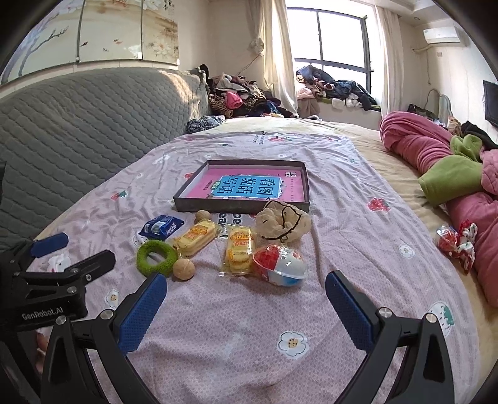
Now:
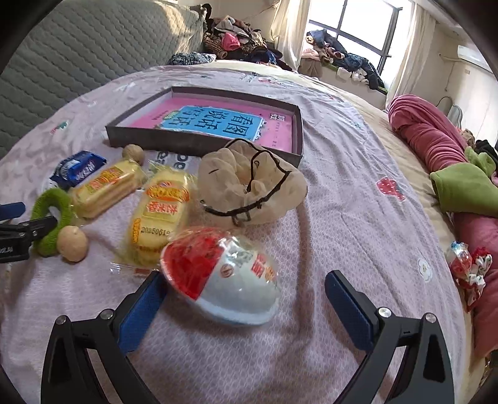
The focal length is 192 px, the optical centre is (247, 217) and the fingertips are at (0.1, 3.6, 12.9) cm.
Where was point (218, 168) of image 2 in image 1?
[267, 219]
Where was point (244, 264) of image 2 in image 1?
[289, 253]
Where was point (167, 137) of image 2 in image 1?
[221, 203]
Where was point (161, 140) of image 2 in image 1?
[218, 205]
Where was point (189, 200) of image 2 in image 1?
[253, 239]
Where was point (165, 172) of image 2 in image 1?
[237, 228]
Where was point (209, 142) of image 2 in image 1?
[251, 203]
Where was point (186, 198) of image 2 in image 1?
[252, 238]
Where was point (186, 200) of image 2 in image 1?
[252, 239]
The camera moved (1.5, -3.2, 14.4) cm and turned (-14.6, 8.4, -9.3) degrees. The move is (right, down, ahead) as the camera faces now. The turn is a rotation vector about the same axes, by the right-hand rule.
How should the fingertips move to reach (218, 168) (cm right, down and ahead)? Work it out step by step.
Match in image 1: (267, 219)
Lens distortion: too large to triangulate
Depth by eye: about 13.7 cm
Right of the camera: about -2.2 cm
Down from the camera: about -3.6 cm
Offset = (right, down, depth) - fingertips = (-2.2, -3.6, 13.7) - (0.1, 3.6, 12.9) = (-2.3, -7.2, 0.8) cm
Between the fingers? no
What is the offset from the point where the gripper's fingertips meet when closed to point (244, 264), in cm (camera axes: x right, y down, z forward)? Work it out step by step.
Match in image 1: (289, 253)
Lens distortion: small
Corrected for the turn = (289, 253) rotated by (14.6, -8.4, 9.3) degrees = (258, 207)
Disparity in y = 207 - 264 = -57 px
Pixels from centre = 207 - 217 = -10 px
Depth = (focal length * move down - pixels from centre * move ahead) / disparity = (192 * (-3.2) - (-10) * 14.4) / (-57) = (-614.4 - (-144)) / (-57) = -470.4 / (-57) = 8.3 cm
Right of the camera = (x - centre x) * depth / focal length = (244 - 247) * 8.3 / 192 = -0.1 cm
Down from the camera = (y - centre y) * depth / focal length = (264 - 217) * 8.3 / 192 = 2.0 cm
Offset = (right, down, depth) - fingertips = (-0.1, 2.0, 8.3) - (0.1, 3.6, 12.9) = (-0.2, -1.6, -4.6) cm
Between the fingers? no
